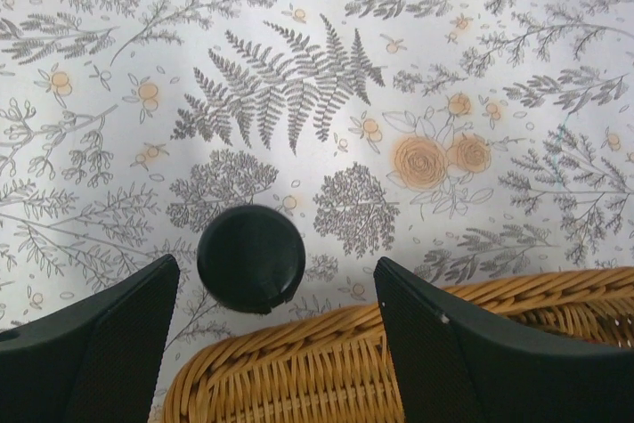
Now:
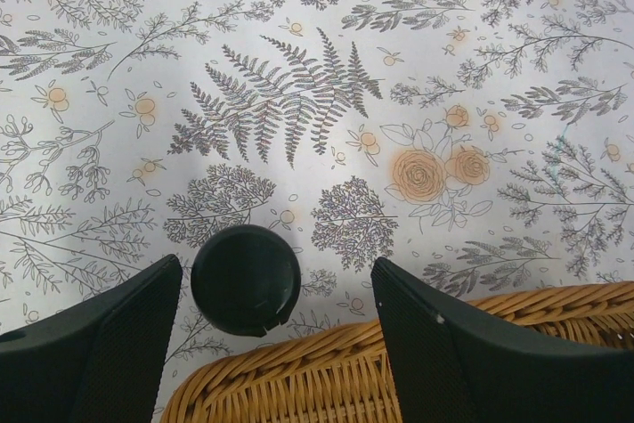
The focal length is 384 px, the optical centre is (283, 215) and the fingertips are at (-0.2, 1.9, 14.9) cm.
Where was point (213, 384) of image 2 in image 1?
[217, 363]
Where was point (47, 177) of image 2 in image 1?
[51, 161]
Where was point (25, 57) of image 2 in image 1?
[27, 41]
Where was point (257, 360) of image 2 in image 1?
[260, 340]
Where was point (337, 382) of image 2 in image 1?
[338, 365]
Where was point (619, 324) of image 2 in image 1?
[616, 310]
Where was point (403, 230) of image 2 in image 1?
[405, 216]
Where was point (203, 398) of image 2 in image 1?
[207, 378]
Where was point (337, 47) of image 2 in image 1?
[340, 34]
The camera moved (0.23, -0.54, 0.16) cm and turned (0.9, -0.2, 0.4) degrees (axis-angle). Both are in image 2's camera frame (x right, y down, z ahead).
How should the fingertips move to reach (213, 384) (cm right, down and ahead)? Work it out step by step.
Match in image 1: (217, 363)
Lens distortion: small
With the camera's turn undone = (217, 363) rotated by (-0.9, 0.2, -0.4) degrees = (219, 370)
Shift in y = 370 - 384 = -14 px
Pixels from centre = 370 - 215 = 155 px
Depth = (focal length * move down - pixels from centre * move ahead) / shift = (384 * (-0.54) - 155 * 0.16) / (-14) = (-207.36 - 24.8) / (-14) = -232.16 / (-14) = 16.6 cm
Right of the camera = (x - centre x) * depth / focal length = (213 - 283) * 16.6 / 384 = -3.0 cm
Down from the camera = (y - centre y) * depth / focal length = (384 - 215) * 16.6 / 384 = 7.3 cm
Offset = (right, down, depth) - fingertips = (-3.0, 7.3, 16.6) - (-0.2, 1.9, 14.9) = (-2.8, 5.4, 1.7) cm
If I closed now, would that point be between the fingertips? no
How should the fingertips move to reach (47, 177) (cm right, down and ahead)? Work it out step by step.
Match in image 1: (51, 161)
Lens distortion: small
With the camera's turn undone = (51, 161) rotated by (-0.9, 0.2, -0.4) degrees = (53, 169)
Shift in y = 169 - 177 = -8 px, too small to triangulate
Depth ~ 24.2 cm
Right of the camera = (x - centre x) * depth / focal length = (47 - 283) * 24.2 / 384 = -14.9 cm
Down from the camera = (y - centre y) * depth / focal length = (177 - 215) * 24.2 / 384 = -2.4 cm
Offset = (right, down, depth) - fingertips = (-14.9, -2.4, 24.2) - (-0.2, 1.9, 14.9) = (-14.7, -4.3, 9.3) cm
If I closed now, would that point be between the fingertips? no
